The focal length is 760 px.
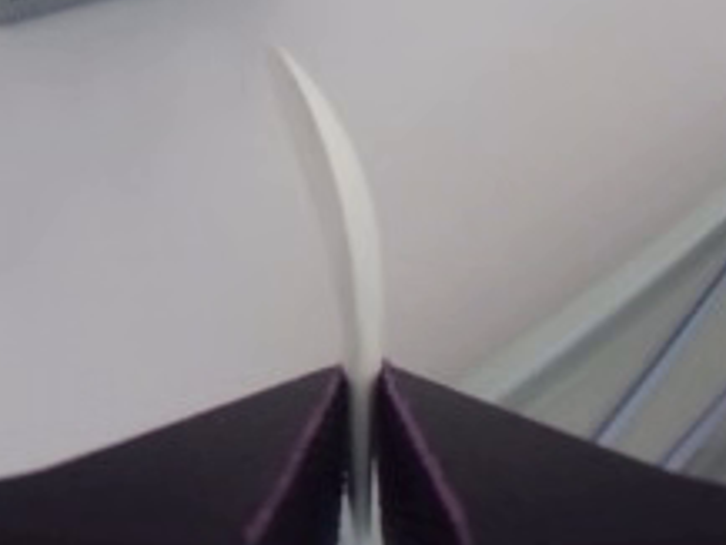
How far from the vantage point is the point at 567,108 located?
1.060 feet

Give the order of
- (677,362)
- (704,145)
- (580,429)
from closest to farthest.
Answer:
(580,429) → (677,362) → (704,145)

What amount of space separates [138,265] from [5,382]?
0.06m

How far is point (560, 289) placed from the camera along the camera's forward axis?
0.918 feet

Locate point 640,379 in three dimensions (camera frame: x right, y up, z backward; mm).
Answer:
(102, -42, -269)

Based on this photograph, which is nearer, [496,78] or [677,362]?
[677,362]

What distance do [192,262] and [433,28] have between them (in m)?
0.16

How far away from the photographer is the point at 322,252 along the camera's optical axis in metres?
0.26

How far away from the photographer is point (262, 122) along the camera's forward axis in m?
0.28

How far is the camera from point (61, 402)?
0.720 ft

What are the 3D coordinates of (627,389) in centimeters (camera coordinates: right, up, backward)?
(9.6, -4.5, -26.6)

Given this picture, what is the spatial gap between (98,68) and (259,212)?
0.286ft

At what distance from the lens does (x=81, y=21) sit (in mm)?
281

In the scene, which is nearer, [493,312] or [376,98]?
[493,312]

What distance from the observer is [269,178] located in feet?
0.89

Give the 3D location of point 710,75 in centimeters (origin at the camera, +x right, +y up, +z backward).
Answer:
(18.4, 10.0, -36.2)

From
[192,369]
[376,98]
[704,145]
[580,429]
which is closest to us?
[192,369]

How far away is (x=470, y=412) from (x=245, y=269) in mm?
177

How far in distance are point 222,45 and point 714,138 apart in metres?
0.23

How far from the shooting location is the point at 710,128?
1.124ft

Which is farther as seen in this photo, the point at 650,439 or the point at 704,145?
the point at 704,145

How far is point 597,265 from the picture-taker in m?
0.29

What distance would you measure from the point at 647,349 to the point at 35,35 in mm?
269
